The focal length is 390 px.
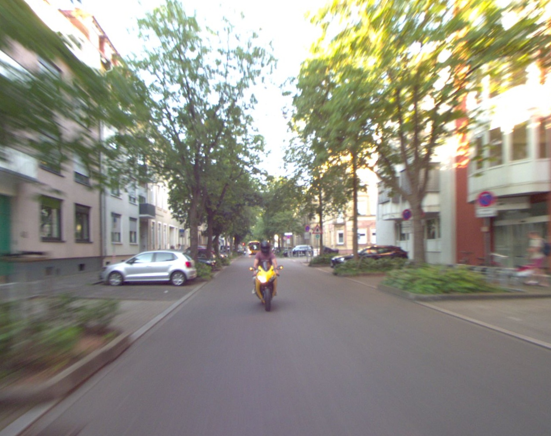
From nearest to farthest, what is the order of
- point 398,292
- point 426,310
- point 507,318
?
point 507,318 → point 426,310 → point 398,292

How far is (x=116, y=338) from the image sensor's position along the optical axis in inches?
249

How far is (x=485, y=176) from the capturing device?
17.7m

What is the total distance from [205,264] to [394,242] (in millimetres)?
17885

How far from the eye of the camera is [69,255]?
17872 millimetres

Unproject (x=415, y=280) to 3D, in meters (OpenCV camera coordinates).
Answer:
(4.28, 2.02, 12.53)

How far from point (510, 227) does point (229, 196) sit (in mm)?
19901

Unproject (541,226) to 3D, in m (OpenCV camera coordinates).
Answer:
(12.77, 0.56, 20.22)

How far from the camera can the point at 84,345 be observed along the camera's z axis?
17.8 ft

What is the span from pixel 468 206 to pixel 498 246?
270 centimetres

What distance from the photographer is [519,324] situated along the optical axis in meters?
8.64

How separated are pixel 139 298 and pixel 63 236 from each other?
7.98m

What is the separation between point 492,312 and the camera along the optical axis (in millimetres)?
10147

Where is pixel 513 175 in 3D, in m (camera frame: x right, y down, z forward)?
(9.24, -1.56, 16.45)

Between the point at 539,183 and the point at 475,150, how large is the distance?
3372 mm

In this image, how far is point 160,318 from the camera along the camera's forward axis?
30.0 ft

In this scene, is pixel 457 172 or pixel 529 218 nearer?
pixel 529 218

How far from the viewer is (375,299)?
12.8 m

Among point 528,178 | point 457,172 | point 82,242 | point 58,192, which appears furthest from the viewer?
point 457,172

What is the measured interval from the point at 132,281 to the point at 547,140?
1937cm

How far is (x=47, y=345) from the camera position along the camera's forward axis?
15.8 feet

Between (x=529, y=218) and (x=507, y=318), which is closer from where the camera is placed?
(x=507, y=318)
